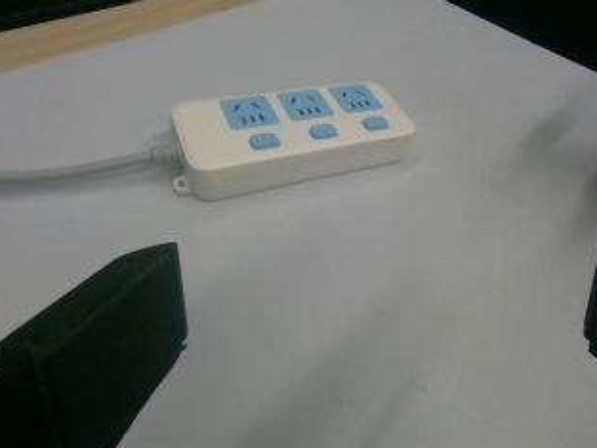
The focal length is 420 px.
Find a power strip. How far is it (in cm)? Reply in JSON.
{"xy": [275, 138], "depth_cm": 27.1}
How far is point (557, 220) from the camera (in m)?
0.318
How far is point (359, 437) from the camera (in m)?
0.196
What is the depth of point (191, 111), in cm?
27.7
